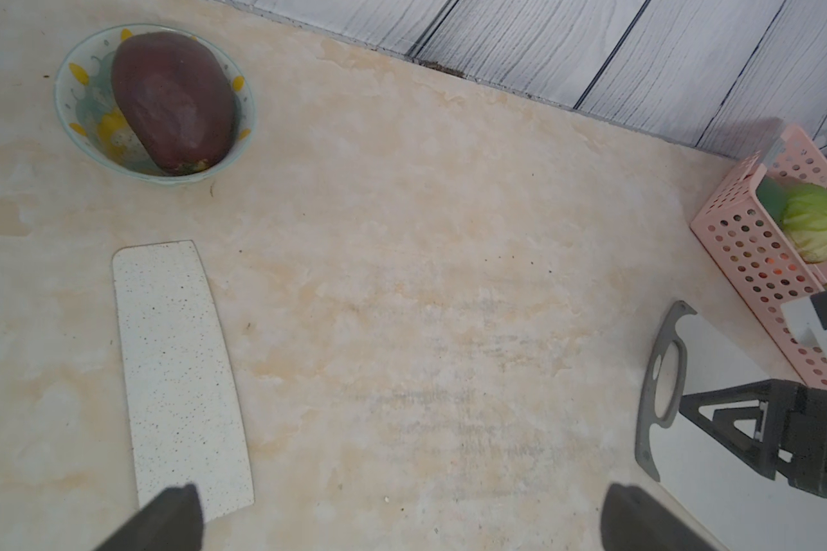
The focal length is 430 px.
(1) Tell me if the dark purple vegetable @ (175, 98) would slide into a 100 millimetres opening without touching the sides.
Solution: Yes.
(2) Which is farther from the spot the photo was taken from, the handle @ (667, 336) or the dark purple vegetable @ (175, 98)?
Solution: handle
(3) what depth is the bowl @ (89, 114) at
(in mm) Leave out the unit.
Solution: 288
